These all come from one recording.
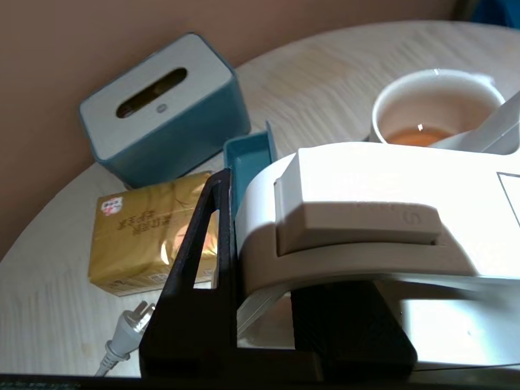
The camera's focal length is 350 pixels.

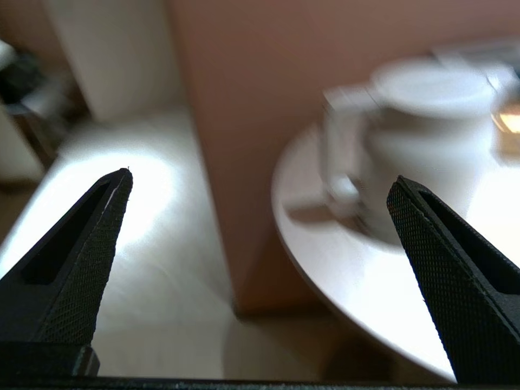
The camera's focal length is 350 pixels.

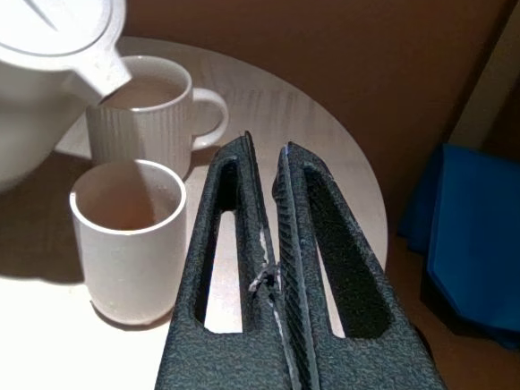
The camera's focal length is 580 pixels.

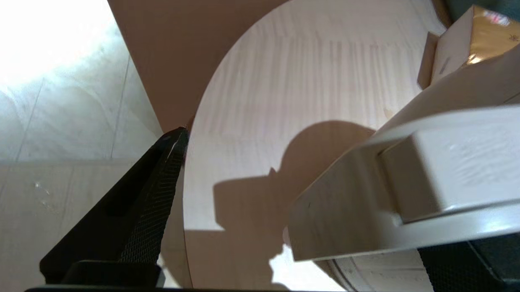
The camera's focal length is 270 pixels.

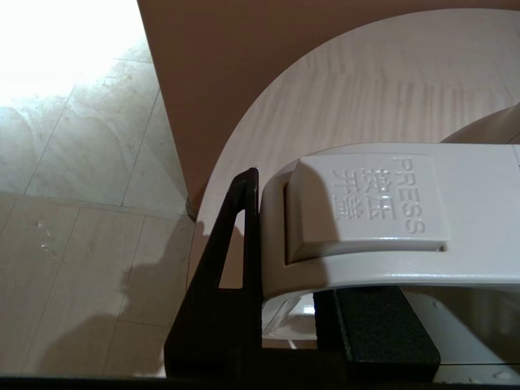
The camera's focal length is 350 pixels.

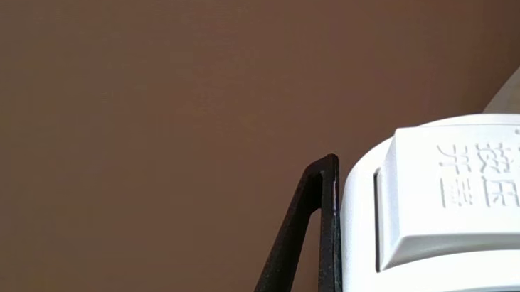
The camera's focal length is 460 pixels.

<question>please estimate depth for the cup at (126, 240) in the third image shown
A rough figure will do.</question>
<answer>approx. 325 mm</answer>
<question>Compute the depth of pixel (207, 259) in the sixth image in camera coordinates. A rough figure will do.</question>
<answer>approx. 461 mm</answer>
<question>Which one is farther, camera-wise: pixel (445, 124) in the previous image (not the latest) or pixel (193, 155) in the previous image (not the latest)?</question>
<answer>pixel (193, 155) in the previous image (not the latest)</answer>
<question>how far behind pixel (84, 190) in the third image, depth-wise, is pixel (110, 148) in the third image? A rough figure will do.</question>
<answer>approx. 112 mm</answer>
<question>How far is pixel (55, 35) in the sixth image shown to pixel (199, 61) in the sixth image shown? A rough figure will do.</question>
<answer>approx. 110 mm</answer>
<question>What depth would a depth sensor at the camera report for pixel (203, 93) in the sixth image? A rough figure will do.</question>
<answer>approx. 429 mm</answer>
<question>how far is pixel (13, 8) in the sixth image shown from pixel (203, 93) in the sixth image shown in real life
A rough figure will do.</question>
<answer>approx. 149 mm</answer>
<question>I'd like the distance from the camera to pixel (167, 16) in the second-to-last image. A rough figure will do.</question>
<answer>approx. 458 mm</answer>
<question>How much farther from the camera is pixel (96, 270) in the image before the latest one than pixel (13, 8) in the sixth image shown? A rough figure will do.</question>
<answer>642 mm</answer>
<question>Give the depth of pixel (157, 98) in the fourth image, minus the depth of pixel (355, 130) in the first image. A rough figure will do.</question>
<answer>238 mm</answer>
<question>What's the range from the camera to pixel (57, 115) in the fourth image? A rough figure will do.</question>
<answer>approx. 1094 mm</answer>
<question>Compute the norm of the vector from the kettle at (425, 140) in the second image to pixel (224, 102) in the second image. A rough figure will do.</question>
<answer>approx. 472 mm</answer>
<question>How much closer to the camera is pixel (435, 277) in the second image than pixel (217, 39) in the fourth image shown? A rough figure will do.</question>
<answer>387 mm</answer>
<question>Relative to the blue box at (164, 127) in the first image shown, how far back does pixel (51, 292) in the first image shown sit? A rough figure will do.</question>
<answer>approx. 81 mm</answer>
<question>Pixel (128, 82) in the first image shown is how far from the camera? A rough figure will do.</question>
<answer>approx. 380 mm</answer>
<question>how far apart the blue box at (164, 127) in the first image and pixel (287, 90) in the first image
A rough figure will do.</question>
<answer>approx. 212 mm</answer>
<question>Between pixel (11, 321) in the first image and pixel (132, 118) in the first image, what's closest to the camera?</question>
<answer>pixel (132, 118) in the first image</answer>
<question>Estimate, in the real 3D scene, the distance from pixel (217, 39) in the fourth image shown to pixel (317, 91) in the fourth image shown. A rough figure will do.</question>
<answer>approx. 273 mm</answer>
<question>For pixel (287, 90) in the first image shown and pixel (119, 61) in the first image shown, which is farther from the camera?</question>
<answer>pixel (287, 90) in the first image shown</answer>
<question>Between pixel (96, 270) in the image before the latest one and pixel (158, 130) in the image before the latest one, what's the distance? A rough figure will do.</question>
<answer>approx. 520 mm</answer>
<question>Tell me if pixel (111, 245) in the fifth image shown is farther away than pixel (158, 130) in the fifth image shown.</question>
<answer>nope</answer>
